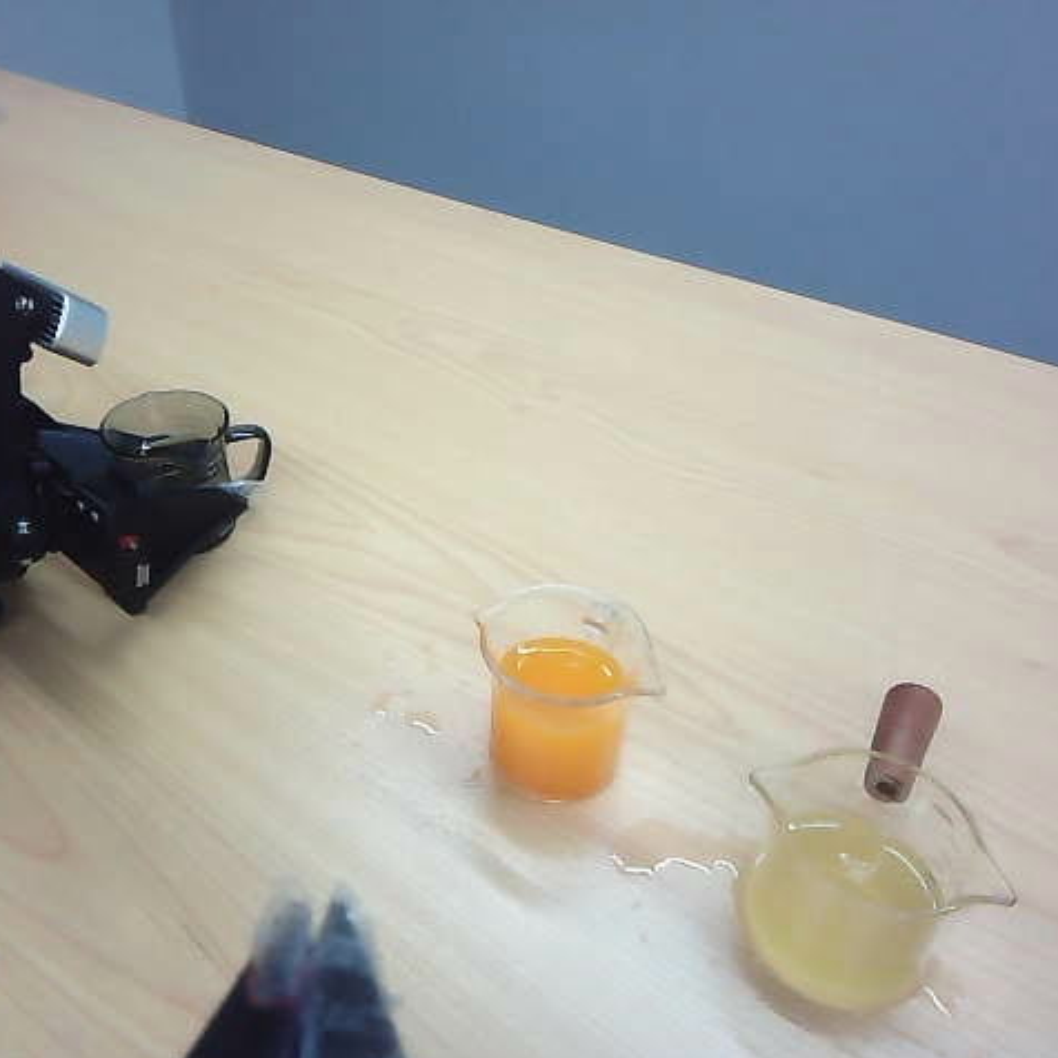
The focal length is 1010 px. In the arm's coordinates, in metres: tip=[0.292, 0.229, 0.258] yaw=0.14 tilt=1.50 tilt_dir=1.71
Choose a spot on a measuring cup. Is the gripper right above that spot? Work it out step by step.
Measuring cup: pixel (165, 436)
Going straight down, the gripper lands: below the image
Error right in the image ~ -0.110 m
Error up in the image ~ 0.335 m
Image right, in the arm's axes = (cos(yaw), sin(yaw)) = (cos(0.14), sin(0.14)) = (0.990, 0.140)
Image up, in the arm's axes = (-sin(yaw), cos(yaw)) = (-0.140, 0.990)
Move = error right * image right + error up * image up = -0.110 * (0.990, 0.140) + 0.335 * (-0.140, 0.990) = (-0.156, 0.316) m
Goal = tip + move = (0.292, 0.229) + (-0.156, 0.316) = (0.136, 0.545) m
Distance to move = sqrt((-0.156)**2 + 0.316**2) = 0.352 m
Lined up (within 0.02 m)? 0.352 >= 0.02, so no
